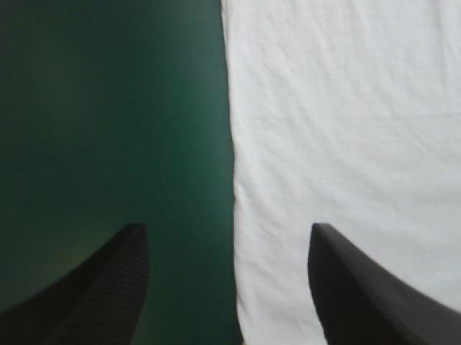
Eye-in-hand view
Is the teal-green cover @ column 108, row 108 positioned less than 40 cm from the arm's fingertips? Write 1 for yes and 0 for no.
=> 1
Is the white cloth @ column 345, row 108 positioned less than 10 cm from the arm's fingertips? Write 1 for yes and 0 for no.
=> 0
